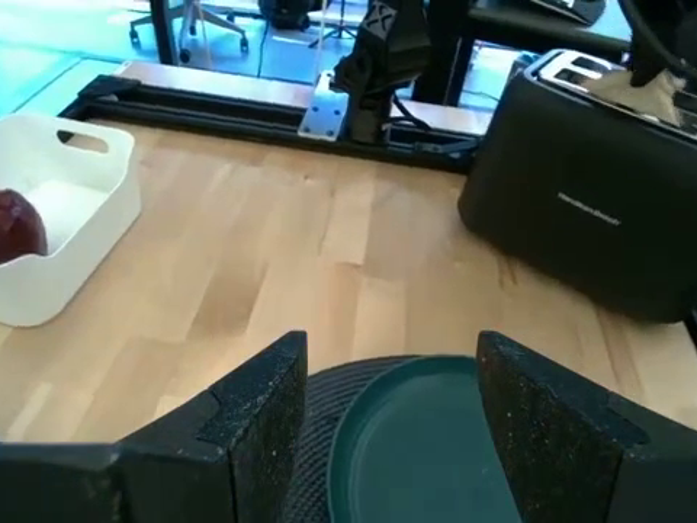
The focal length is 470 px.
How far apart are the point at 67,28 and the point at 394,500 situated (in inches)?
130.21

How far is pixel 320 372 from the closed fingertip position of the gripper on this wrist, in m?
0.287

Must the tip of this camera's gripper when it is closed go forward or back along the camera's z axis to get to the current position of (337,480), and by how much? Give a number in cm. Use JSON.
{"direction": "forward", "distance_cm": 19.7}

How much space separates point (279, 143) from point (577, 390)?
580 millimetres

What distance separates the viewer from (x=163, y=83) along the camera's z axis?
2.256 feet

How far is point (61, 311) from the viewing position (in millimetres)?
405

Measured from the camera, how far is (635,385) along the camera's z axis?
1.350 feet

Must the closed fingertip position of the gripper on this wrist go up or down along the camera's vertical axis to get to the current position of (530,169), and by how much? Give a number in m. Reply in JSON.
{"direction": "up", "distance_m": 0.105}

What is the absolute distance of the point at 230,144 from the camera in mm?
610

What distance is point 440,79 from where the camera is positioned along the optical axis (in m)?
1.007

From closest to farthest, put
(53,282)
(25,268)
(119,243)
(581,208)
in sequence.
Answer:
(25,268) < (53,282) < (581,208) < (119,243)

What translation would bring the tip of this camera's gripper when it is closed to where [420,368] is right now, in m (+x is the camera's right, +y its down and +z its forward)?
(0.046, 0.063, 0.257)

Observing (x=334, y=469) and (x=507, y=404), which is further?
(x=334, y=469)

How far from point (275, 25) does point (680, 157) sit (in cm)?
306.9

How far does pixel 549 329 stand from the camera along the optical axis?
1.465 ft

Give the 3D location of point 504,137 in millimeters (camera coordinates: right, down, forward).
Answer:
(144, -115, 436)

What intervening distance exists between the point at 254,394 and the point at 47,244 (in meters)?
0.428

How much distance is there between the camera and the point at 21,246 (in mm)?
381

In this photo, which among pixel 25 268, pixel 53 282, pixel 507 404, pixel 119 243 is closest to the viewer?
pixel 507 404

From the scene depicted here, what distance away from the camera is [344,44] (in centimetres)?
286.2

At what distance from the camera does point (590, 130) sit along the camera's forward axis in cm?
38.9

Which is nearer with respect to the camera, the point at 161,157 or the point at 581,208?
the point at 581,208

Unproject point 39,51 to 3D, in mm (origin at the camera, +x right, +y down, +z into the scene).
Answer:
(-1660, -1128, 2508)

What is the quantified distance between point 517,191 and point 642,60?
0.143 meters

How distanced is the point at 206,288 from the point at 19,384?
0.162 meters

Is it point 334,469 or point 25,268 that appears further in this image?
point 25,268

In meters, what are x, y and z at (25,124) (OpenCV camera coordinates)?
(-0.324, -0.137, 0.467)
